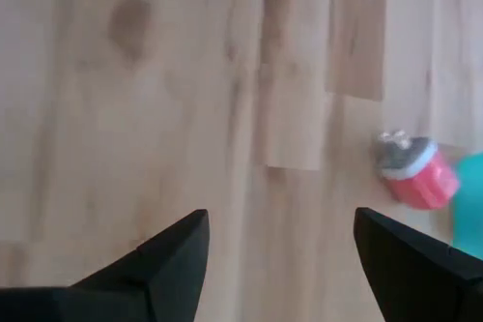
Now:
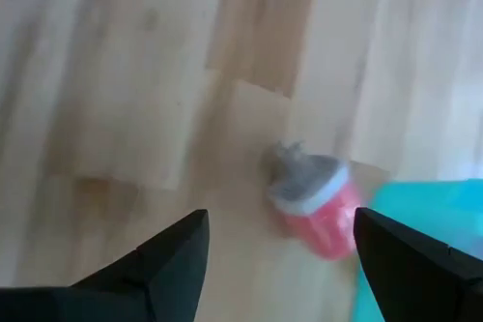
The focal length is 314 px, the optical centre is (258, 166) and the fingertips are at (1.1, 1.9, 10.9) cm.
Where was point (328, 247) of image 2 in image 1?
[428, 200]
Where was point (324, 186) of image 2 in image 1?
[418, 158]
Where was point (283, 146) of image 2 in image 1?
[383, 135]
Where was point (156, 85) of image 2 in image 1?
[300, 108]
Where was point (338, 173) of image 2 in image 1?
[429, 146]
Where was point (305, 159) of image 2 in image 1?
[401, 141]
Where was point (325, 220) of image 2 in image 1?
[422, 182]
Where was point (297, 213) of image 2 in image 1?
[400, 178]
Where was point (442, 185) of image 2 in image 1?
out of view
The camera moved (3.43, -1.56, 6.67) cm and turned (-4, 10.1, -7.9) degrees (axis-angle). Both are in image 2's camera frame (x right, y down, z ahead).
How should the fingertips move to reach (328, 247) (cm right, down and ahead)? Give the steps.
Same point in image 1: (428, 200)
Lens distortion: small
Without the rotation = (428, 200) rotated by (4, -10.1, 7.9) degrees = (357, 194)
Disparity in y = 194 - 247 = -53 px
Pixels from centre = 194 - 166 = 28 px
Depth = (focal length * move down - pixels from centre * move ahead) / disparity = (314 * (-1.56) - 28 * 6.67) / (-53) = (-489.84 - 186.76) / (-53) = -676.6 / (-53) = 12.8 cm
Right of the camera = (x - centre x) * depth / focal length = (328 - 258) * 12.8 / 314 = 2.9 cm
Down from the camera = (y - centre y) * depth / focal length = (247 - 166) * 12.8 / 314 = 3.3 cm
From the fingertips = (right, down, depth) - fingertips = (2.9, 3.3, 12.8) - (1.1, 1.9, 10.9) = (1.8, 1.4, 1.9) cm
Between the fingers? no
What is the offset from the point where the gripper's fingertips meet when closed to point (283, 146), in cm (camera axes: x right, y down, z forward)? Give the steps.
Same point in image 1: (383, 135)
Lens distortion: small
Without the rotation = (383, 135) rotated by (4, -10.1, 7.9) degrees = (328, 128)
Disparity in x = 328 - 283 = 45 px
Pixels from centre = 328 - 258 = 70 px
Depth = (focal length * move right - pixels from centre * move ahead) / disparity = (314 * 3.43 - 70 * 6.67) / 45 = (1077.02 - 466.9) / 45 = 610.12 / 45 = 13.6 cm
Right of the camera = (x - centre x) * depth / focal length = (283 - 258) * 13.6 / 314 = 1.1 cm
Down from the camera = (y - centre y) * depth / focal length = (146 - 166) * 13.6 / 314 = -0.9 cm
From the fingertips = (right, down, depth) - fingertips = (1.1, -0.9, 13.6) - (1.1, 1.9, 10.9) = (0.0, -2.8, 2.7) cm
Between the fingers? no
